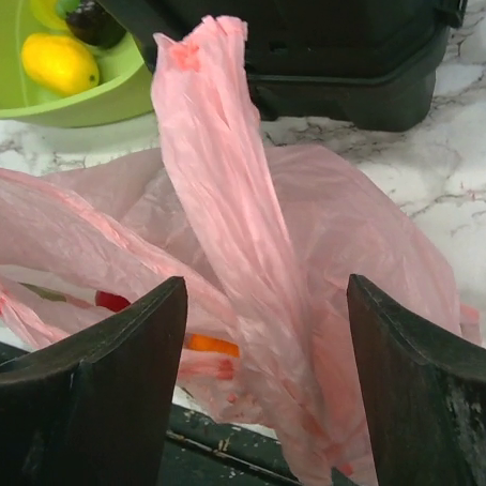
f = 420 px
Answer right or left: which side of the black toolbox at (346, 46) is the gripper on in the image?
left
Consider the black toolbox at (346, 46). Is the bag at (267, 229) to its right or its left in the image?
left
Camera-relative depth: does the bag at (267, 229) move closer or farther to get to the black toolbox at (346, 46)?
farther
